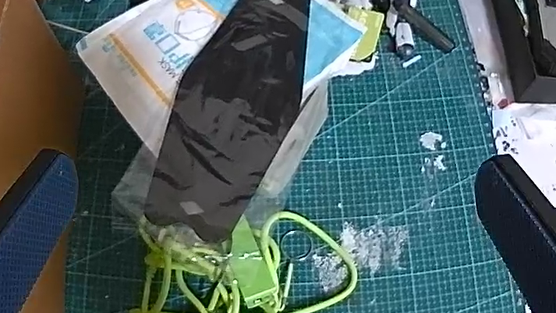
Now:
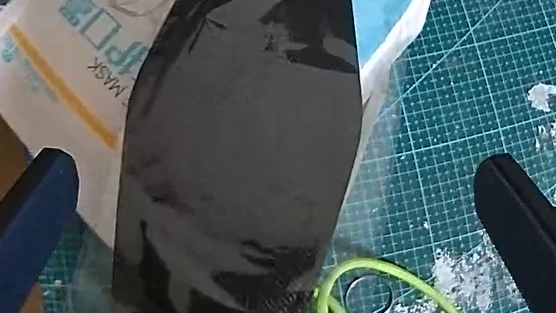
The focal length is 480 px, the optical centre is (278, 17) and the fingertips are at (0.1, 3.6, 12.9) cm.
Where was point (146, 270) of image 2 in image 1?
[168, 178]
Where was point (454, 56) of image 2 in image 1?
[373, 107]
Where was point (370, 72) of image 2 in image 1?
[307, 89]
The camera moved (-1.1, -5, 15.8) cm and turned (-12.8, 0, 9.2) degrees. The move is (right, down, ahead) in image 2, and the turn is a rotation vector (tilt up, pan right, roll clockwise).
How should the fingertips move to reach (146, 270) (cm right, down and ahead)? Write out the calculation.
Same point in image 1: (168, 178)
Lens distortion: too large to triangulate
Estimated depth ≈ 13.8 cm
Right of the camera ≈ -4.3 cm
Down from the camera ≈ 8.3 cm
Offset = (right, down, depth) - fingertips = (-4.3, 8.3, 13.8) - (0.1, 3.6, 12.9) = (-4.4, 4.7, 0.9) cm
Would closing now pinch that exact spot? no
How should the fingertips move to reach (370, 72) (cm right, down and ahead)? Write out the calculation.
Same point in image 1: (307, 89)
Lens distortion: small
Without the rotation = (307, 89) rotated by (12.8, 0, -9.2) degrees = (309, -24)
Shift in y = -24 - 72 = -96 px
Pixels from centre = -24 - 17 = -41 px
Depth = (focal length × move down - pixels from centre × move ahead) / shift = (480 × (-5) - (-41) × 15.8) / (-96) = (-2400 - (-647.8)) / (-96) = -1752.2 / (-96) = 18.3 cm
Right of the camera = (x - centre x) × depth / focal length = (370 - 278) × 18.3 / 480 = 3.5 cm
Down from the camera = (y - centre y) × depth / focal length = (72 - 17) × 18.3 / 480 = 2.1 cm
Offset = (right, down, depth) - fingertips = (3.5, 2.1, 18.3) - (0.1, 3.6, 12.9) = (3.4, -1.5, 5.4) cm
Would closing now pinch that exact spot? no
